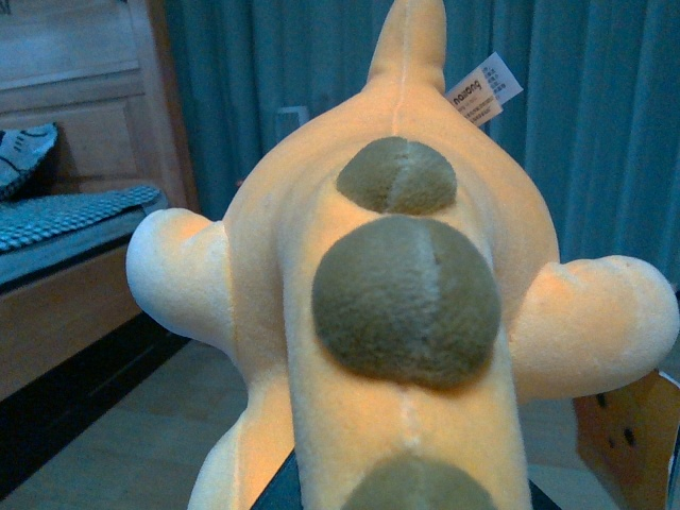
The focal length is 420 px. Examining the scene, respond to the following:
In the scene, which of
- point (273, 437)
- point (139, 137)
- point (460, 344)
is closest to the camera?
point (460, 344)

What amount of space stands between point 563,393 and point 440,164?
3.31 inches

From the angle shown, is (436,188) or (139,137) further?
(139,137)

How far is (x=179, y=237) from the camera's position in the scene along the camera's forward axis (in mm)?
131

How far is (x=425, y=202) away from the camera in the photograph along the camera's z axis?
2.63 inches

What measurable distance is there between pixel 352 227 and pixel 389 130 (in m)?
0.064

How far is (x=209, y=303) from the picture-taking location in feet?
0.390

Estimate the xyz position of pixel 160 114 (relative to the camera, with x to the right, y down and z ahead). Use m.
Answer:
(-0.490, -0.399, 1.151)

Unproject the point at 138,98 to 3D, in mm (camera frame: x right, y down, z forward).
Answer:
(-553, -444, 1153)

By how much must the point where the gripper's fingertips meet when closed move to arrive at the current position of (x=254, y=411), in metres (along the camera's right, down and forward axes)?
(-0.031, 0.018, 0.012)

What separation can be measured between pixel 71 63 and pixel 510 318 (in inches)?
56.78

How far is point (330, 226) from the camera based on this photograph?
6.9 centimetres

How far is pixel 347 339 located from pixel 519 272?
2.85 inches

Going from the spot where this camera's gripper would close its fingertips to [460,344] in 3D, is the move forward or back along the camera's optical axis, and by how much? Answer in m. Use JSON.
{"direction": "back", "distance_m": 0.044}

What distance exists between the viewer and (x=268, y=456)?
0.343 feet

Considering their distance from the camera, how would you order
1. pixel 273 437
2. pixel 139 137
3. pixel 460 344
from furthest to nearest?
pixel 139 137, pixel 273 437, pixel 460 344

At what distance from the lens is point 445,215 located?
69 mm

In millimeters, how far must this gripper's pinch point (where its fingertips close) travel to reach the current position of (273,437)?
34

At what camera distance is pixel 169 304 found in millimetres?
123

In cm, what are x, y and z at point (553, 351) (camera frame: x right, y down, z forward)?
(5.6, 2.4, 11.0)

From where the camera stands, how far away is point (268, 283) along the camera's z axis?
0.349 ft

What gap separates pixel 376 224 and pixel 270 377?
0.221ft

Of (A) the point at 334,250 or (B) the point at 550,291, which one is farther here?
(B) the point at 550,291

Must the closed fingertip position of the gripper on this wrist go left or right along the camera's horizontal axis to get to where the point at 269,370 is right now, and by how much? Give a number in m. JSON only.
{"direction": "left", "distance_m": 0.027}

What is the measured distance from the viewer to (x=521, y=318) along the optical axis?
0.112 meters

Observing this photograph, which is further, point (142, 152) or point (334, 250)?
point (142, 152)
